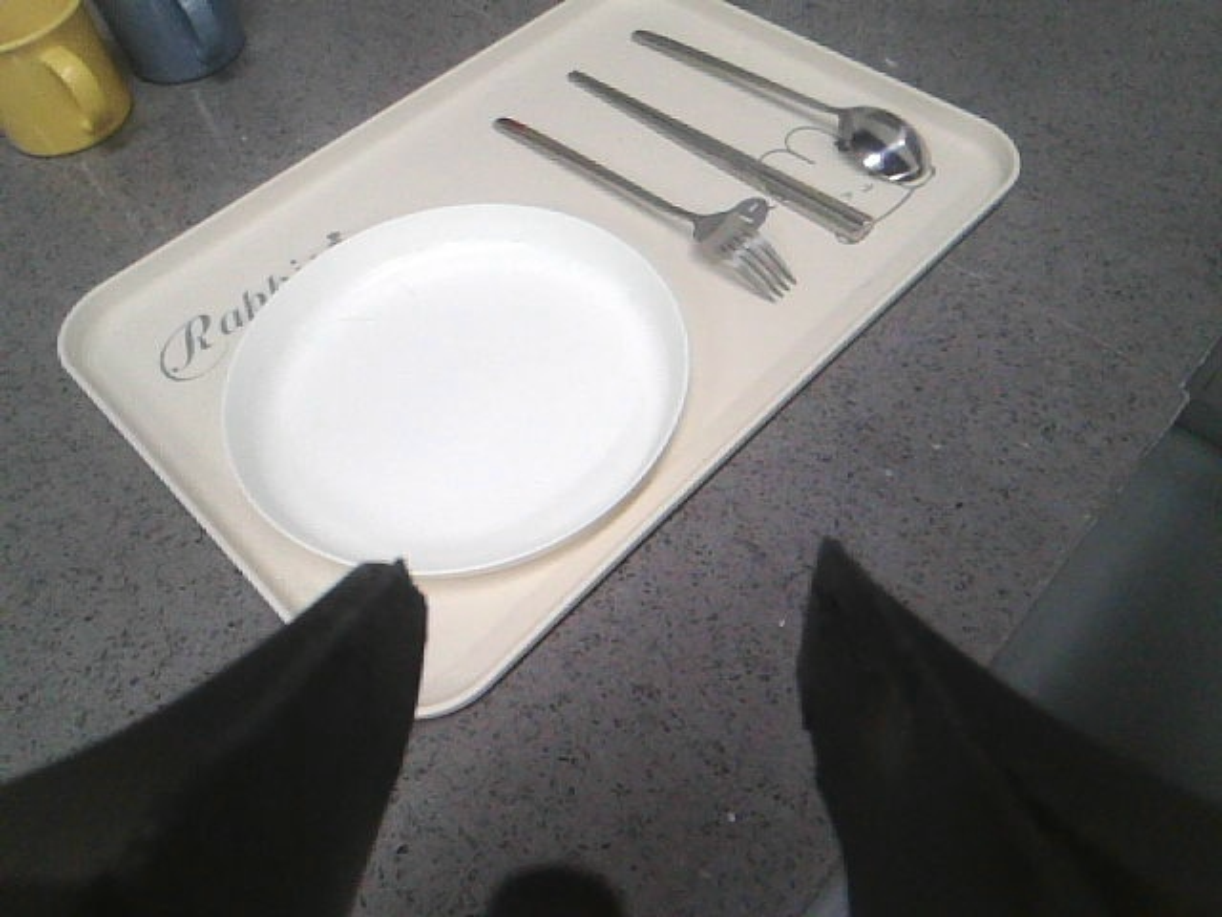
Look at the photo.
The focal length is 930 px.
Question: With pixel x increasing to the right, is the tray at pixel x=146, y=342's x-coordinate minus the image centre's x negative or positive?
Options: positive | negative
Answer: negative

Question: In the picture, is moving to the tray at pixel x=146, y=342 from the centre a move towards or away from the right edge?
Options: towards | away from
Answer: away from

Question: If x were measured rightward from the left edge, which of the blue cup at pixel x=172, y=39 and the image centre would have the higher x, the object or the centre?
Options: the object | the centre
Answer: the centre

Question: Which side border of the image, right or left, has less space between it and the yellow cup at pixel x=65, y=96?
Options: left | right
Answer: left

